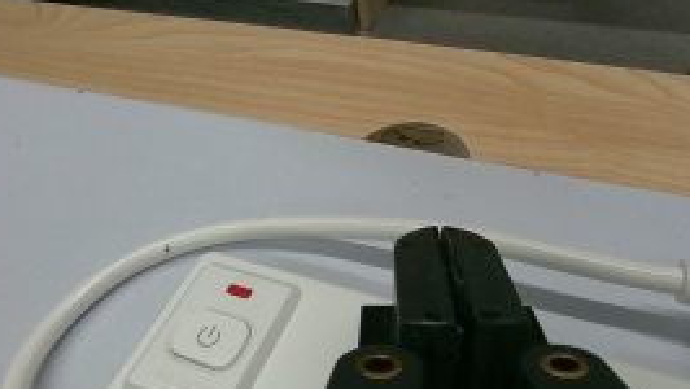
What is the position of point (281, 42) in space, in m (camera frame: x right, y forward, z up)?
(-0.034, 0.317, 0.082)

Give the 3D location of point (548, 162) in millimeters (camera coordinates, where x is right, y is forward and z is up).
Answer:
(83, 225, 13)

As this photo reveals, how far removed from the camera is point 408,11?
153.4cm

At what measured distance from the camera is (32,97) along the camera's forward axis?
0.269m

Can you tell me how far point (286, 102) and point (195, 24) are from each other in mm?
102

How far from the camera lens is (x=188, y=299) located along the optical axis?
14.2cm

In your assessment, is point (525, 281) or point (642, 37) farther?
point (642, 37)

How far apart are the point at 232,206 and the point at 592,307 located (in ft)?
0.404

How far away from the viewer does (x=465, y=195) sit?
19.0cm

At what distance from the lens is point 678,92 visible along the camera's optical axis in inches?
9.56

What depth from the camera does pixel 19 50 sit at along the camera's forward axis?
0.349m

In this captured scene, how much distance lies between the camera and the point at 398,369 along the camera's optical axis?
0.068 meters

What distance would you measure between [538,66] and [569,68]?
0.015 meters

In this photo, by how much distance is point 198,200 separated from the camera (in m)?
0.206

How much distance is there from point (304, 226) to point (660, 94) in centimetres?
17.6

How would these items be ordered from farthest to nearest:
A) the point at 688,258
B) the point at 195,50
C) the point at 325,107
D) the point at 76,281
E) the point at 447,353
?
the point at 195,50 → the point at 325,107 → the point at 76,281 → the point at 688,258 → the point at 447,353

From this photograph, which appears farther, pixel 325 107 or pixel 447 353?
pixel 325 107

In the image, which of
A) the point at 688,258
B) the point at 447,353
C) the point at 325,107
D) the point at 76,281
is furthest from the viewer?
the point at 325,107

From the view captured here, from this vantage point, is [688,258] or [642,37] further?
[642,37]

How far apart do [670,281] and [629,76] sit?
15.4cm

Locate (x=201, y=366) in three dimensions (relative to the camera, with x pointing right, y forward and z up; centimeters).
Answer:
(-3.3, 12.9, -4.0)

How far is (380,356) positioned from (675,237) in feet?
0.441

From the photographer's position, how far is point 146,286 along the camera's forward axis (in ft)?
0.593
